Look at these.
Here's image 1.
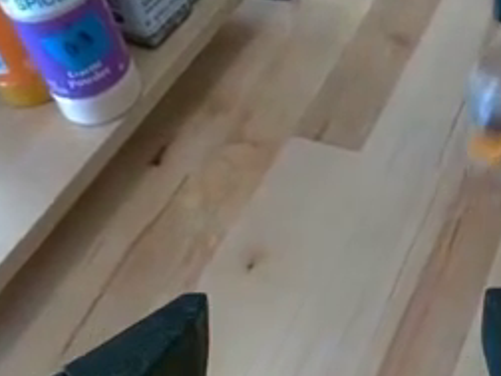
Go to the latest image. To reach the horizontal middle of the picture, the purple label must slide right.
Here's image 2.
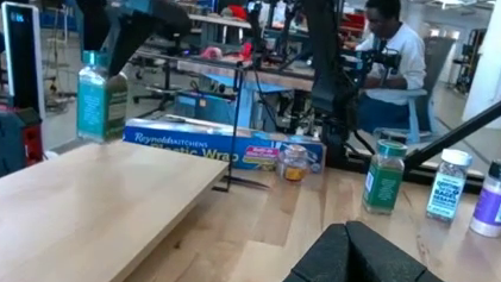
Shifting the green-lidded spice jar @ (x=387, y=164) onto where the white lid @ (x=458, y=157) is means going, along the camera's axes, 0.110 meters to the right, 0.011 meters up and 0.011 meters forward.
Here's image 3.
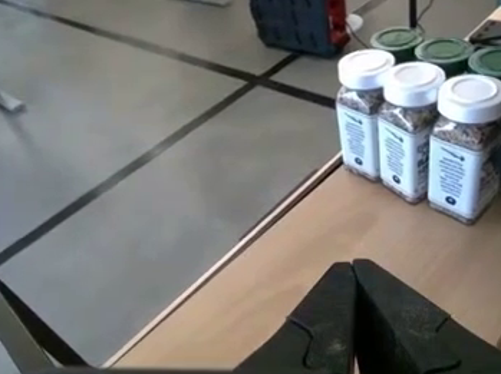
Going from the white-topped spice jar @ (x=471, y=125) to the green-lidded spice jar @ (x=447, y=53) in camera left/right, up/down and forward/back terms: 0.003 meters to the left, 0.062 meters up and 0.044 meters forward.
